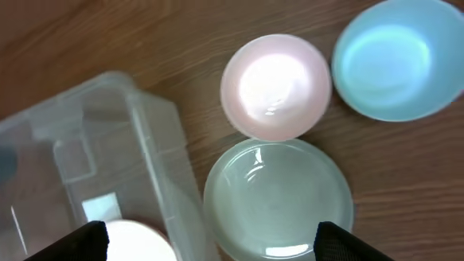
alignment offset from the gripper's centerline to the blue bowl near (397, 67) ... right: 21.4 centimeters, up: 2.8 centimeters
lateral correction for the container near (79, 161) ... left
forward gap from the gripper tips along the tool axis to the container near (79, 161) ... 31.5 centimeters
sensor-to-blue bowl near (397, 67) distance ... 28.9 centimeters
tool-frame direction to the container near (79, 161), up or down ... down
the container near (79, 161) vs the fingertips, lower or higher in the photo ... higher
